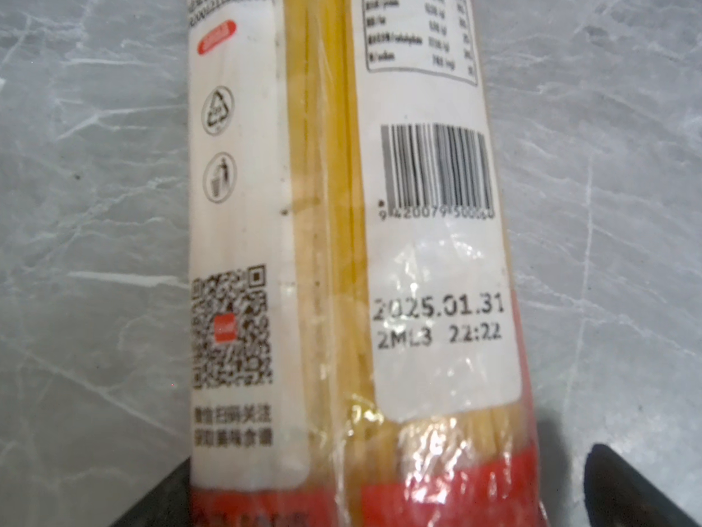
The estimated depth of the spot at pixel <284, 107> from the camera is 8.1 cm.
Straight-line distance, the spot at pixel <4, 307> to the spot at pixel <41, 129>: 5.2 cm.
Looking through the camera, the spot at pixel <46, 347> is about 12.3 cm away.
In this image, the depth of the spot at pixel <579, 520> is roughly 9.6 cm.
